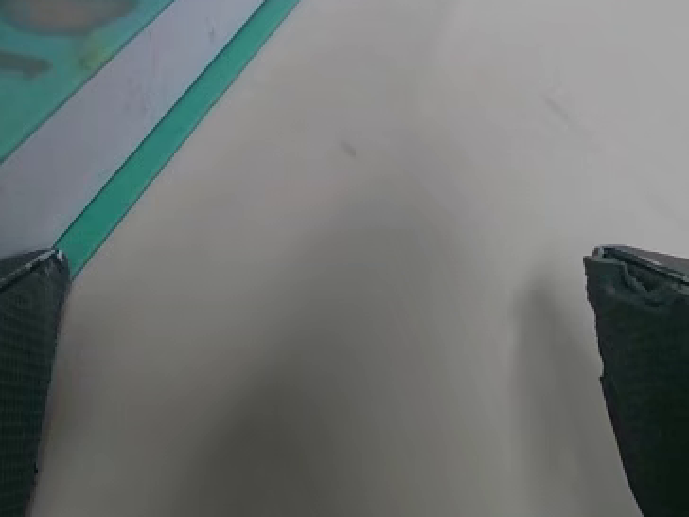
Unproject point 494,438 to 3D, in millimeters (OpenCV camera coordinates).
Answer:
(20, 24, 104)

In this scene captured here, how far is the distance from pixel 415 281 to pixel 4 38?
67 mm

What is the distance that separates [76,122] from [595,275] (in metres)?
0.068

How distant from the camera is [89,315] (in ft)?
0.333

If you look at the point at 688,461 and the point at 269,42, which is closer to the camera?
the point at 688,461

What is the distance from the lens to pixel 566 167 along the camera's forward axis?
140 mm

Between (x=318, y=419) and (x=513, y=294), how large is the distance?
0.038 meters

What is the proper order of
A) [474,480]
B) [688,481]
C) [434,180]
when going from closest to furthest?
1. [688,481]
2. [474,480]
3. [434,180]

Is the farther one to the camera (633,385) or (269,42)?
(269,42)

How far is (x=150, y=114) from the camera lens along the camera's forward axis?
108mm

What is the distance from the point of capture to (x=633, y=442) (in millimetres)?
90

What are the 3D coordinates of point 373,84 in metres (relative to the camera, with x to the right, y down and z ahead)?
(0.005, -0.034, 0.143)

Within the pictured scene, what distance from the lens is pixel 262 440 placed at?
96mm

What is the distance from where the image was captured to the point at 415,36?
156 millimetres

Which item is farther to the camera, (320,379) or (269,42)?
(269,42)

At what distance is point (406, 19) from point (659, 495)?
0.108m

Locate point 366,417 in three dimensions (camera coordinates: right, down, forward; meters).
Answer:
(0.003, 0.021, 0.102)

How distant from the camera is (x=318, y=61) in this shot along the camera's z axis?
0.470 feet

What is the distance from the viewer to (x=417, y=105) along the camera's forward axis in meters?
0.142

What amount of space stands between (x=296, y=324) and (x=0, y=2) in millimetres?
59

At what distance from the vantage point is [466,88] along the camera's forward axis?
149 mm

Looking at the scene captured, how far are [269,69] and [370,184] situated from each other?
0.033 metres

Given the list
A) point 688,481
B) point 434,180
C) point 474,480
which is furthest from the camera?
point 434,180
